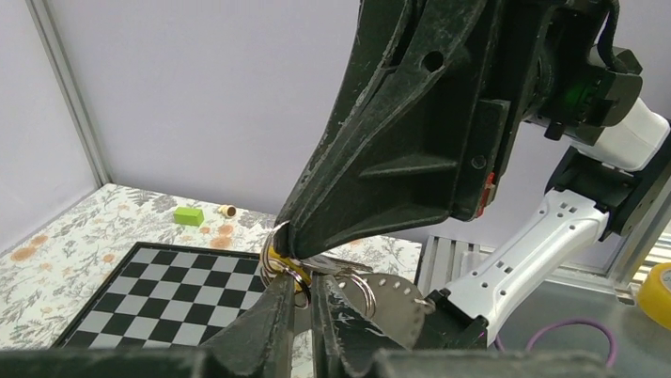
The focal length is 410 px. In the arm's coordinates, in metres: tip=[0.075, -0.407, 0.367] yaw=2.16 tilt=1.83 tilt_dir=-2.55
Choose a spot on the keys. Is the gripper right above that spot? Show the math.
Keys: at (288, 263)
Spot straight below the gripper: (307, 280)
Gap right in the picture ≈ -0.006 m
Gap up in the picture ≈ -0.006 m, after correcting for the viewing angle (in raw pixels, the point is above the landing spot)
Picture right, in the arm's axes = (cos(yaw), sin(yaw)) = (cos(2.16), sin(2.16)) = (-0.556, 0.831)
Picture up, in the arm's axes = (-sin(yaw), cos(yaw)) = (-0.831, -0.556)
Move = gap right × picture right + gap up × picture up = -0.006 × (-0.556, 0.831) + (-0.006) × (-0.831, -0.556) = (0.008, -0.002) m
Goal = tip + move = (0.075, -0.407) + (0.008, -0.002) = (0.083, -0.409) m
Length of the move = √(0.008² + (-0.002)²) = 0.008 m
Lined up (within 0.02 m)? 0.008 < 0.02, so yes
